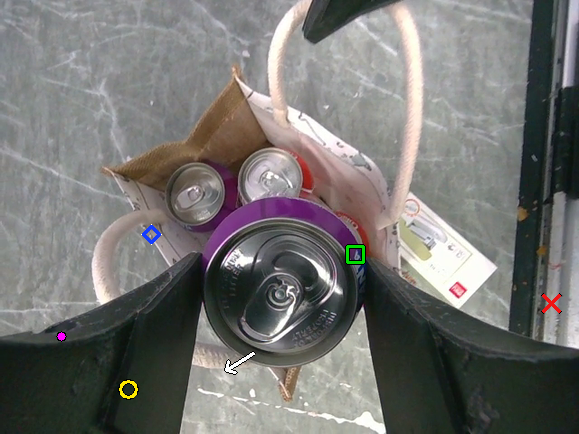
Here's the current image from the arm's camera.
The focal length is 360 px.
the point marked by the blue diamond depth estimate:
10.4 in
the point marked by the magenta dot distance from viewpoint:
2.5 in
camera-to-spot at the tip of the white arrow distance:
15.7 in
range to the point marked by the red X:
13.9 in
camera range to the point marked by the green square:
5.0 in
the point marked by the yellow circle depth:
3.0 in
